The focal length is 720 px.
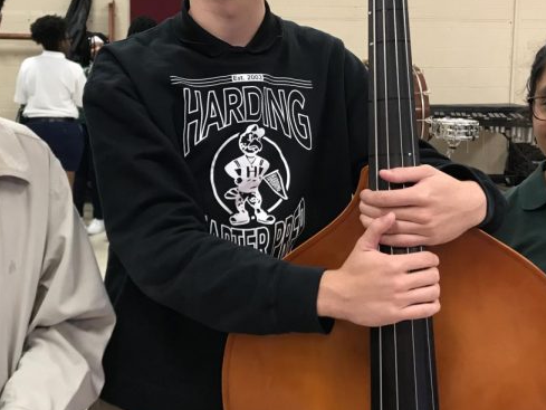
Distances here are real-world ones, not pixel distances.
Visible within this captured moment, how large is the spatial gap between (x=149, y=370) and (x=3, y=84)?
6.42 m

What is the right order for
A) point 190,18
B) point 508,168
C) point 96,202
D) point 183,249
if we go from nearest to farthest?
point 183,249, point 190,18, point 96,202, point 508,168

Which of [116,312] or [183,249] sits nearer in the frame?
[183,249]

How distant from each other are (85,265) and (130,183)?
0.21m

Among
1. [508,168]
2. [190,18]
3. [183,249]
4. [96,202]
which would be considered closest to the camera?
[183,249]

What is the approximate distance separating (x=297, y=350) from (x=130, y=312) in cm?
33

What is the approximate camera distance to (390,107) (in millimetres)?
1102

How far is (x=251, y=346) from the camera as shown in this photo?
45.0 inches

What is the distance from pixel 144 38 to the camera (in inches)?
50.9

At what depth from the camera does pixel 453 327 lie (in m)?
1.15

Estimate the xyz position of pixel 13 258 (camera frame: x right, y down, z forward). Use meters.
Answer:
(-0.43, 0.09, 1.19)

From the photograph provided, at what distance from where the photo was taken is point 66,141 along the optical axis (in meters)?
5.24

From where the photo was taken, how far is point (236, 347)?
1.14 meters

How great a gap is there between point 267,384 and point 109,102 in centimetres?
52

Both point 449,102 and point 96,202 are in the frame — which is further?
point 449,102

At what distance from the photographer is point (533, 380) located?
1146 mm

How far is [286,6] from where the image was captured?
7.42 meters

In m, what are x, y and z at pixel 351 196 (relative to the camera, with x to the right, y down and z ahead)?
(0.15, -0.02, 1.37)

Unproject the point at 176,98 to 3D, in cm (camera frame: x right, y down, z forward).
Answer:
(-17, -19, 124)

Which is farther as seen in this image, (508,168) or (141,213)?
(508,168)

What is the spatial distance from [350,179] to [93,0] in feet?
20.5

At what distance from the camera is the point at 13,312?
1.20 metres

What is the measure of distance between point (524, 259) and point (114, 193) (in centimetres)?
65
